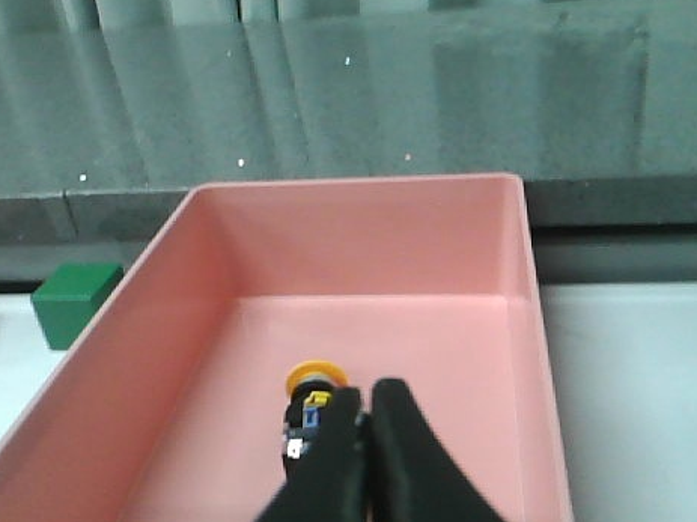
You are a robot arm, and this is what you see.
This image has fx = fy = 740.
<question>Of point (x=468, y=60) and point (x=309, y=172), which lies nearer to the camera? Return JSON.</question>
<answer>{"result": "point (x=309, y=172)"}</answer>
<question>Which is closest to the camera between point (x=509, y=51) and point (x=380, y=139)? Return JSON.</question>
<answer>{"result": "point (x=380, y=139)"}</answer>
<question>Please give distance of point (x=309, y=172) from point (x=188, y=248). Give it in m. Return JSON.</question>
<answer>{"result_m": 0.116}</answer>
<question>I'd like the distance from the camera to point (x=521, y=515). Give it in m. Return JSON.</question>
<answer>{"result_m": 0.386}</answer>
